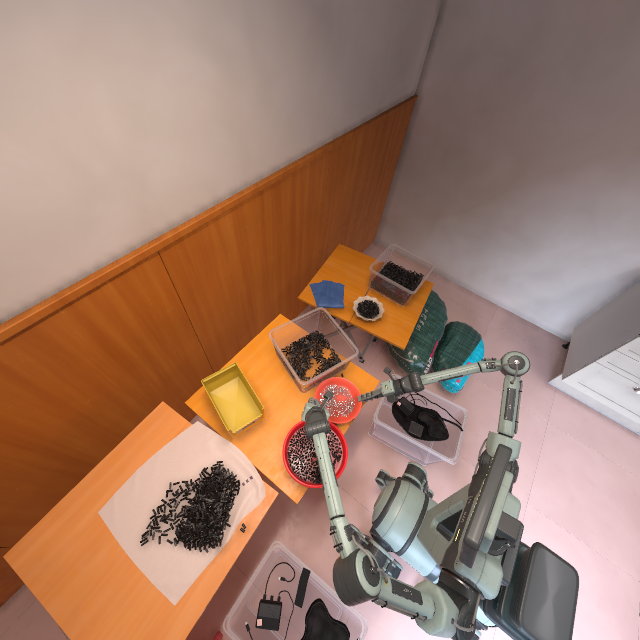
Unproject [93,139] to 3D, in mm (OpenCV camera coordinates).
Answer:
(-549, -437, 723)

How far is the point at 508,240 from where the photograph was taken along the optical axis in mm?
2272

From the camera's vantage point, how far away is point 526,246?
222.3 cm

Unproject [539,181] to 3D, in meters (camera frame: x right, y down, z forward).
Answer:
(1.422, -0.897, 1.932)

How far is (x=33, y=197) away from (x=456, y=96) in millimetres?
2276

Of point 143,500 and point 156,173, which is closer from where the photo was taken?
point 156,173

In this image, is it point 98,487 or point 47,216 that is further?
point 98,487

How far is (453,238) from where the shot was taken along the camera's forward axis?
252.4 cm

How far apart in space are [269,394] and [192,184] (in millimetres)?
856

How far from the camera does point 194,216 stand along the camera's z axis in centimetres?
108.6

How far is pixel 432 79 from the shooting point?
1.930m

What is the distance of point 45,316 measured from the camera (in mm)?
823

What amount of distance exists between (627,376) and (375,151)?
2089 millimetres

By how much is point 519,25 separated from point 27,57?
2.163 m

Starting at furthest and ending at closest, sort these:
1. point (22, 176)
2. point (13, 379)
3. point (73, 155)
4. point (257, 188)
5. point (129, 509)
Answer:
point (257, 188)
point (129, 509)
point (13, 379)
point (73, 155)
point (22, 176)

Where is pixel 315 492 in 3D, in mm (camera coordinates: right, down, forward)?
(-26, 983, 1699)

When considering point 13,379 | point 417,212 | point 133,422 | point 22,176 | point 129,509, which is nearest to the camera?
point 22,176

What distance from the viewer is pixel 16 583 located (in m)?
1.334

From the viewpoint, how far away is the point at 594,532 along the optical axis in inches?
67.05

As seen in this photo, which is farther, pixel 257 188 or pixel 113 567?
pixel 257 188

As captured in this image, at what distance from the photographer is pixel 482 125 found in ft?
6.319

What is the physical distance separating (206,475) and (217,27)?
4.597 feet

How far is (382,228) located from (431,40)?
1.352 meters
